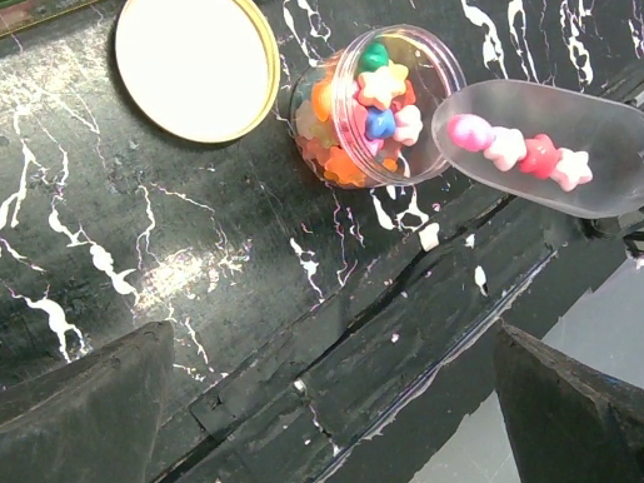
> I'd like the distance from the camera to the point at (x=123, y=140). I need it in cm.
27.1
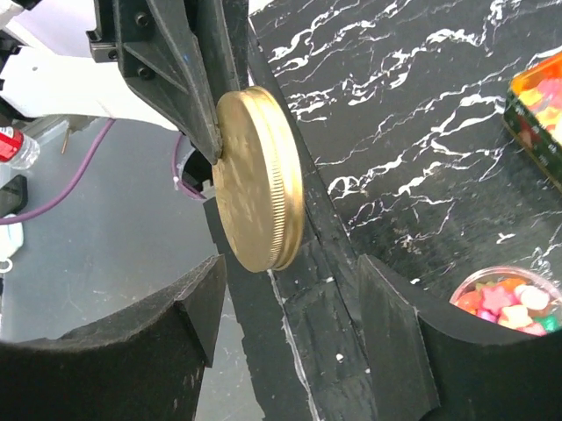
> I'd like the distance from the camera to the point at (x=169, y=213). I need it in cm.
52.9
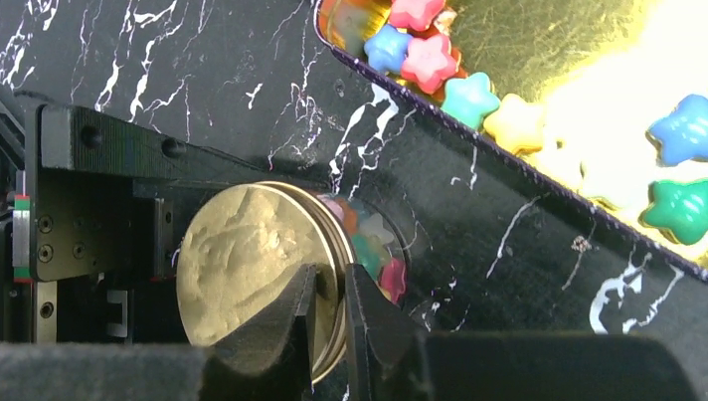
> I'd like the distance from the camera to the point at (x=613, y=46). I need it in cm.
16.7
